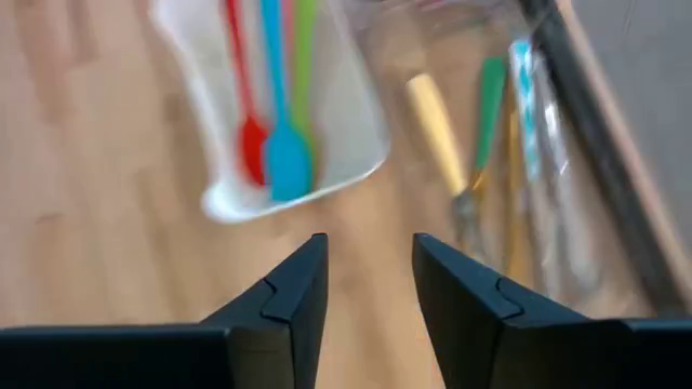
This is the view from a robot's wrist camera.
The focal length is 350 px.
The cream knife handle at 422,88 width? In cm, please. around 2.4 cm
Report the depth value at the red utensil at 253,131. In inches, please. around 12.1 in
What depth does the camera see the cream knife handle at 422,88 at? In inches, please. around 12.7 in
